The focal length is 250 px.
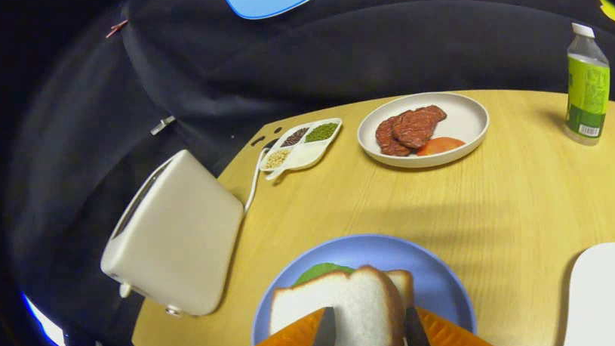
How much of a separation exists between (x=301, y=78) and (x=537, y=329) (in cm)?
72.3

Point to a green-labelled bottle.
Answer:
(587, 86)

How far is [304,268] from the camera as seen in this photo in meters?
0.239

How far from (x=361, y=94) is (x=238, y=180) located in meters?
0.378

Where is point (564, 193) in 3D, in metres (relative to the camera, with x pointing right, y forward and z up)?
(0.275, 0.162, -0.009)

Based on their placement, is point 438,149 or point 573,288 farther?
point 438,149

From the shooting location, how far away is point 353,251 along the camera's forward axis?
0.233 m

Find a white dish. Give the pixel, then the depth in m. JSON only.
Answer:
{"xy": [462, 122], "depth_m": 0.338}

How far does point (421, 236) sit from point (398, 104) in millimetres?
311

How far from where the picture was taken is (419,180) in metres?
0.292

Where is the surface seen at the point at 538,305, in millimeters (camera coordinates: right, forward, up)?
(182, 104, -117)

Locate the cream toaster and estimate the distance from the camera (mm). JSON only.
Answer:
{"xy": [176, 237], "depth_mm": 266}

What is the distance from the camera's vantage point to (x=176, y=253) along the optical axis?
256 mm

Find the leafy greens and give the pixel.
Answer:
(323, 270)

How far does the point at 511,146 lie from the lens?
0.255 metres

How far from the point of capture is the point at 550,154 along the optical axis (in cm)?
20.9

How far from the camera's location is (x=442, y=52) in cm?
42.1

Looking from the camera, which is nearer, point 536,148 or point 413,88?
point 536,148

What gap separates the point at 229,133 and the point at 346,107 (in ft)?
1.607

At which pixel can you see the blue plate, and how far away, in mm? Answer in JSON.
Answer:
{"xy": [440, 282], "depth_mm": 161}

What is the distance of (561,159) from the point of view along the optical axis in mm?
193

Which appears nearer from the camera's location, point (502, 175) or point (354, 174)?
point (502, 175)
